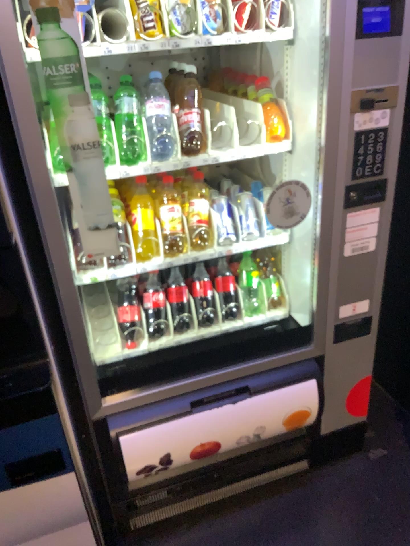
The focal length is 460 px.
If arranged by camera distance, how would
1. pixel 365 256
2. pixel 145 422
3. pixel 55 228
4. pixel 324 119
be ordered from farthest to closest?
pixel 365 256
pixel 145 422
pixel 324 119
pixel 55 228

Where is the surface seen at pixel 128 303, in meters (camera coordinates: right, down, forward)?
(-0.26, 0.12, 1.58)

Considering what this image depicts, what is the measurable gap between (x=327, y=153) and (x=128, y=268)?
571mm

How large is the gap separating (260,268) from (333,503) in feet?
2.60

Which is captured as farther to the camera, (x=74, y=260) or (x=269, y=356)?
(x=269, y=356)

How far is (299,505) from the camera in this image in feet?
4.91

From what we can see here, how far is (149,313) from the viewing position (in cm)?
144

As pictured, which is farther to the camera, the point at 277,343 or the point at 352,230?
the point at 277,343

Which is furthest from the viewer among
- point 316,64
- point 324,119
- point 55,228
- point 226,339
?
point 226,339

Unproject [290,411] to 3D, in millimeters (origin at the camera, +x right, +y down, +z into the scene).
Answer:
(249, 418, 1335)

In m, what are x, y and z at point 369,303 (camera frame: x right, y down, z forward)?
(0.49, 0.11, 1.36)

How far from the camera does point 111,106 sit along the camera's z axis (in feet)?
3.92

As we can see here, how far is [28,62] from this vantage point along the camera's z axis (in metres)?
0.83

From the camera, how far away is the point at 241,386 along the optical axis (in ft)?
4.27

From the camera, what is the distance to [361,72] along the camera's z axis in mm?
1075

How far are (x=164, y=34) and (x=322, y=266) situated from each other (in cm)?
70

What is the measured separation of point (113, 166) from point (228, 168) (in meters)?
0.61

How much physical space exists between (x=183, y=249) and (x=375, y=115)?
1.94 feet

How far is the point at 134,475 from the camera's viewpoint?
125cm

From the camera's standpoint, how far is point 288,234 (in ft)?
4.49

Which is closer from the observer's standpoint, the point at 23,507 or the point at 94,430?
the point at 23,507

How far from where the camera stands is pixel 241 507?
151cm

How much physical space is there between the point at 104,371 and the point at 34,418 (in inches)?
9.9
